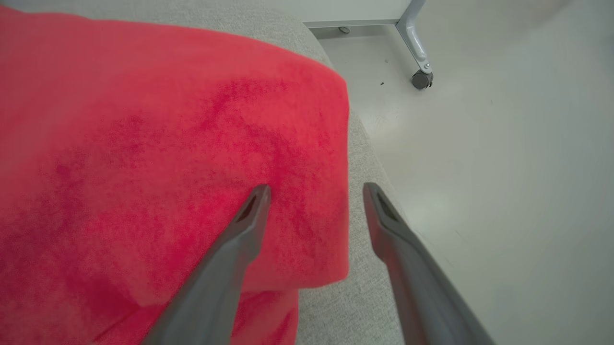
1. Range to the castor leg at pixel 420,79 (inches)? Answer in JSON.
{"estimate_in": 29.3}
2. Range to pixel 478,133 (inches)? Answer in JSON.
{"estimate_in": 28.1}
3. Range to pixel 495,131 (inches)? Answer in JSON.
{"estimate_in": 28.7}
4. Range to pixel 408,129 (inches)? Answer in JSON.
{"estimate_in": 27.4}
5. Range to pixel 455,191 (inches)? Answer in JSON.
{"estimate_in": 24.3}
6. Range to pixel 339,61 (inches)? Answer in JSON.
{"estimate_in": 27.5}
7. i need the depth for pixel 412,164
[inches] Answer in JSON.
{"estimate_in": 26.1}
